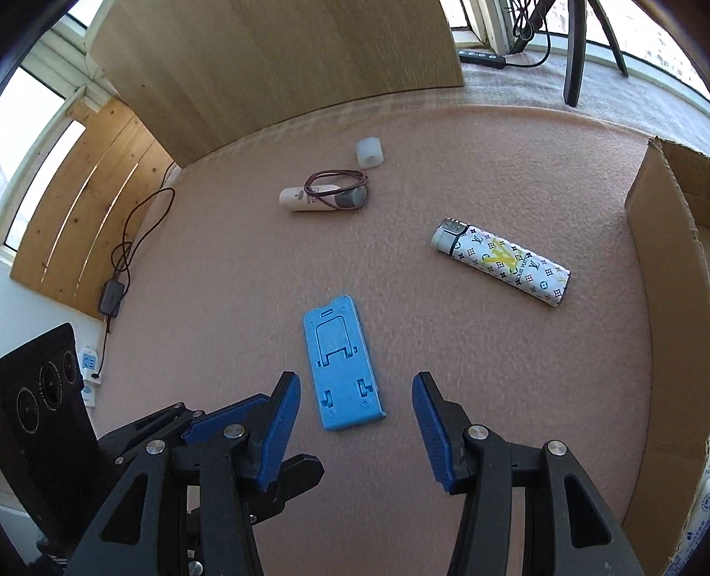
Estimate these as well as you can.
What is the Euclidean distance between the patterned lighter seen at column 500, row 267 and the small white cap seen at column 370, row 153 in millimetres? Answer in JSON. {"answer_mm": 141}
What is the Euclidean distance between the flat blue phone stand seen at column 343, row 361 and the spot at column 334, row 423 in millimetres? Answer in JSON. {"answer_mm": 36}
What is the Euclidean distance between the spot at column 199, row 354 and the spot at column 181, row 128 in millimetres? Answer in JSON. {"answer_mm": 425}
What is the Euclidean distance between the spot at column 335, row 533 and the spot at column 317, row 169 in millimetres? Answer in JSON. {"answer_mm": 293}
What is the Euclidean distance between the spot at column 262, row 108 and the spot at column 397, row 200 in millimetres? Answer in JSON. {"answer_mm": 282}
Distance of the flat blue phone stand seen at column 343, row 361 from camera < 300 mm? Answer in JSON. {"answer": true}
